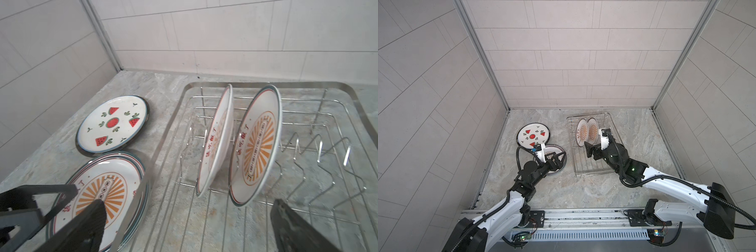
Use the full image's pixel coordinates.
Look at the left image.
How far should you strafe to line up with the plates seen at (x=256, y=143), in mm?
right 121 mm
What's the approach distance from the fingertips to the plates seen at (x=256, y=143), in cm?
roughly 15.9 cm
